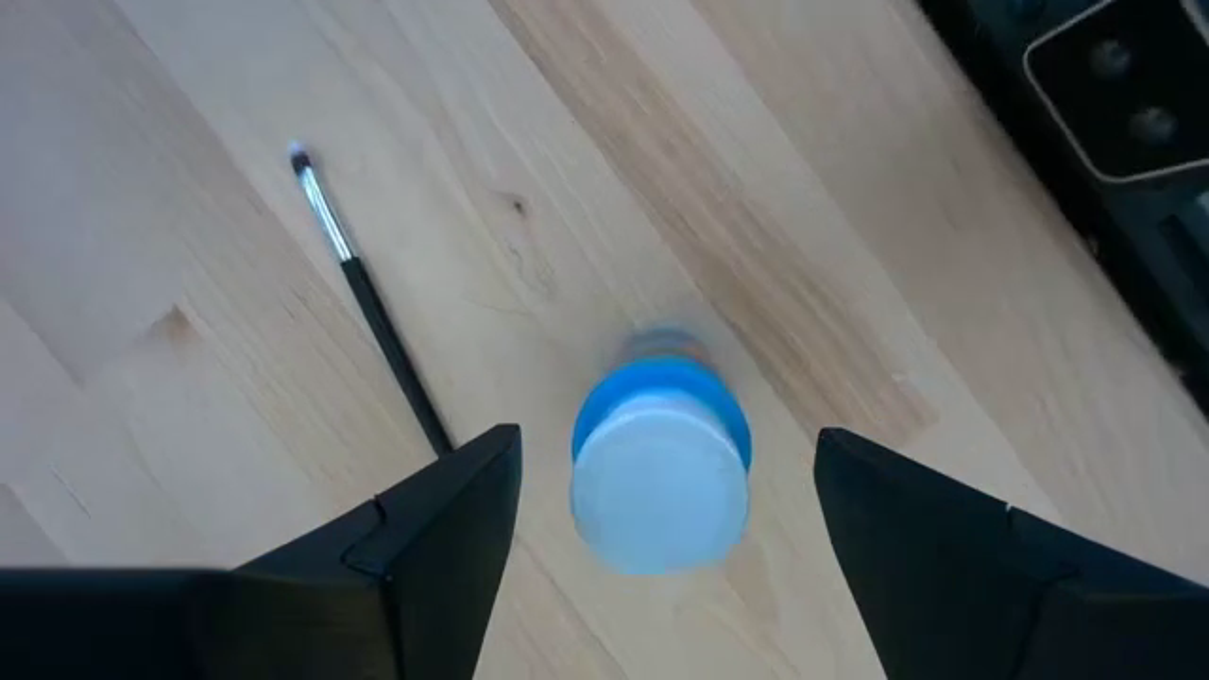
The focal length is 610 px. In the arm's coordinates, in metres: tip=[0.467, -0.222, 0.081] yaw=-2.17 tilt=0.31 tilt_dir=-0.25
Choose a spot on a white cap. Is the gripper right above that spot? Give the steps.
White cap: pixel (662, 473)
Where the gripper would land: (666, 452)
Gap right in the image ≈ 0.000 m
Gap up in the image ≈ 0.001 m
Image right, in the arm's axes = (cos(yaw), sin(yaw)) = (cos(-2.17), sin(-2.17)) = (-0.564, -0.826)
Image up, in the arm's axes = (-sin(yaw), cos(yaw)) = (0.826, -0.564)
Move = gap right × image right + gap up × image up = 0.000 × (-0.564, -0.826) + 0.001 × (0.826, -0.564) = (0.001, -0.001) m
New position = tip + move = (0.467, -0.222) + (0.001, -0.001) = (0.468, -0.223) m
Length of the move = √(0.001² + (-0.001)²) = 0.001 m
Lined up (within 0.02 m)? 0.001 < 0.02, so yes
